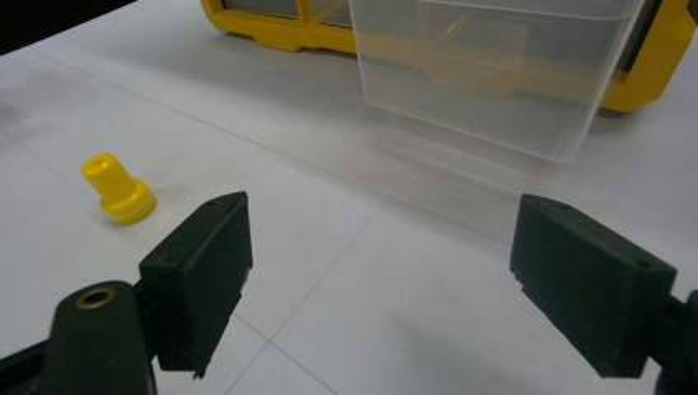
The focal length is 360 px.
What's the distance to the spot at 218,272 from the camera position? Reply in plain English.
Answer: The range from the camera to the spot at 218,272 is 77 millimeters.
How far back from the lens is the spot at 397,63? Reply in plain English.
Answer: From the viewpoint of this photo, the spot at 397,63 is 182 millimeters away.
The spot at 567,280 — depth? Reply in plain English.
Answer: The distance between the lens and the spot at 567,280 is 79 millimeters.
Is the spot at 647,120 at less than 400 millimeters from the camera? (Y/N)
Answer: Y
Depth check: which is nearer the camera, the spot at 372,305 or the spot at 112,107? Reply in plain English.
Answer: Of the spot at 372,305 and the spot at 112,107, the lower depth value goes to the spot at 372,305.
